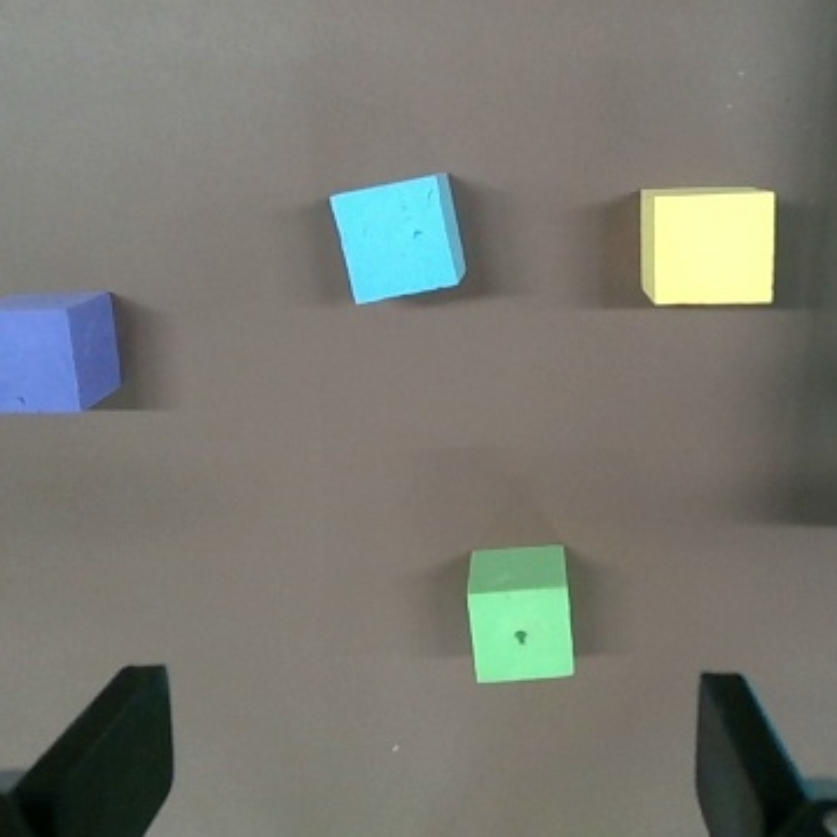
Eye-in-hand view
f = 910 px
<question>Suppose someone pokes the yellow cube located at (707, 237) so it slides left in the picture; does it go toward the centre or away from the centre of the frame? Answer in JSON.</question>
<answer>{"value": "toward the centre"}</answer>
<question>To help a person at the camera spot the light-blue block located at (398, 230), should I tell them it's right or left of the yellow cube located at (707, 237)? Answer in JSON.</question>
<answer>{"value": "left"}</answer>
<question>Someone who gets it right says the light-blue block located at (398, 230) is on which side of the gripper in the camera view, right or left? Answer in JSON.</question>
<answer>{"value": "left"}</answer>
